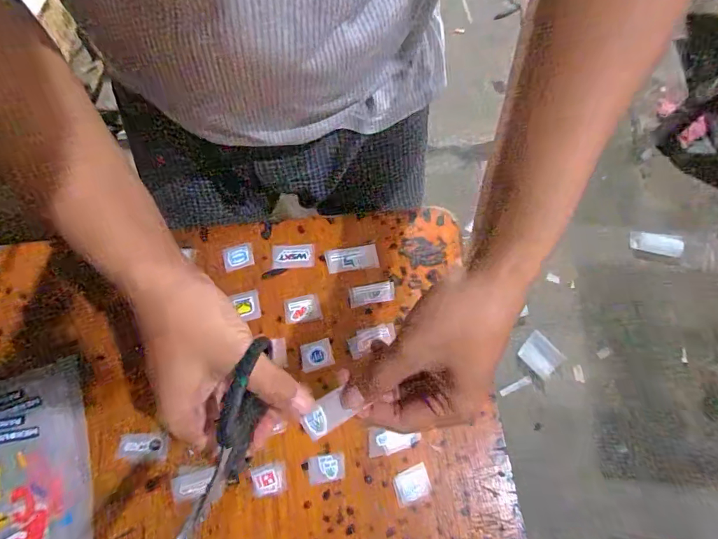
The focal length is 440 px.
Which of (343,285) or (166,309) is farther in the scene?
(343,285)

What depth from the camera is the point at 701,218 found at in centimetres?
142.5

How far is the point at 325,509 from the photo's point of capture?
40.1cm

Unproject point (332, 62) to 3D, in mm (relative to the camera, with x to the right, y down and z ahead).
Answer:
(-20, -154, 326)

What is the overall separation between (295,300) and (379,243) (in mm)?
114

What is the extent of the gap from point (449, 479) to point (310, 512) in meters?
0.133

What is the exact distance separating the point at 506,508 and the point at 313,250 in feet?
1.044

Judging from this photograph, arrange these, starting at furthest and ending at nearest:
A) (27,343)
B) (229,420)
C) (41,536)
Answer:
(27,343) → (41,536) → (229,420)

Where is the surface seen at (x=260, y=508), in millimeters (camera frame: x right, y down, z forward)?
(-90, 218, 400)

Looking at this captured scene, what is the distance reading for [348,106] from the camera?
0.413 m

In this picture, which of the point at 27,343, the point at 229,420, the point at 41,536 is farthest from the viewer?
the point at 27,343

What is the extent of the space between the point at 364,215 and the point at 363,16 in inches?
9.27

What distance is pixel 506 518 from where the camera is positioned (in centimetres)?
40.0

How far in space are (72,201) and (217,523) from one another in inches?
11.92

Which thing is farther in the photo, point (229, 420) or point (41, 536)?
point (41, 536)

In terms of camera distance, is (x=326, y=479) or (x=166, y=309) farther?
(x=326, y=479)

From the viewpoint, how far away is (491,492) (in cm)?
40.9

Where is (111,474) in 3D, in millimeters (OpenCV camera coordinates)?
(-231, 191, 410)

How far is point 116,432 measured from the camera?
1.380 feet

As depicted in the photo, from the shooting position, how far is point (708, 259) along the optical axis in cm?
139.6

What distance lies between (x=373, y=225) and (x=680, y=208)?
1.471 meters

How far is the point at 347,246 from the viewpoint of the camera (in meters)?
0.497

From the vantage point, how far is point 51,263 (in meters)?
0.471
